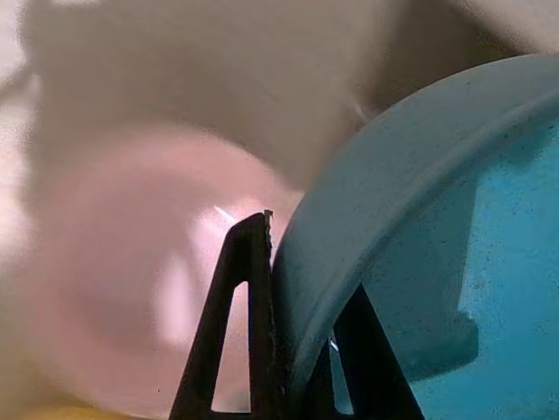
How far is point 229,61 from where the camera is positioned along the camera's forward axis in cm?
29.8

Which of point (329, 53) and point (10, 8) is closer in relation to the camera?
point (10, 8)

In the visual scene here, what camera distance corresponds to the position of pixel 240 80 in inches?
11.83

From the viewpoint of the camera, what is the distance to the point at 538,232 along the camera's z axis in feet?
0.508

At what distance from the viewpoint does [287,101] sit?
12.30 inches

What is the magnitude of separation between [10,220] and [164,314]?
0.085 m

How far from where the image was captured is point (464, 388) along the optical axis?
0.545ft

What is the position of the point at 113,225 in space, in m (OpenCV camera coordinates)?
(-0.079, 0.008, 0.276)

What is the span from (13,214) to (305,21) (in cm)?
17.4

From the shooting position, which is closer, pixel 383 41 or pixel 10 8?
pixel 10 8

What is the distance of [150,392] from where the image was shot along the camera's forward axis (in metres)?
0.272

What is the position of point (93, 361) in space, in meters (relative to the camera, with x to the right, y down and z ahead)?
(-0.088, 0.072, 0.268)

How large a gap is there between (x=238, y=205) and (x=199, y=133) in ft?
0.131

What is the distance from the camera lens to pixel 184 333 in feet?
0.944

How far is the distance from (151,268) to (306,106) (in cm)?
11.6

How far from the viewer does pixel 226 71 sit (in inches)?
11.68

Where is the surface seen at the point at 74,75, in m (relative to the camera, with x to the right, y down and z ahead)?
(-0.093, -0.061, 0.265)

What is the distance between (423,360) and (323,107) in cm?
18.6

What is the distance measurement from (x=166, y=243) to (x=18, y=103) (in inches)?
3.67

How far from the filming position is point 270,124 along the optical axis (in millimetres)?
309
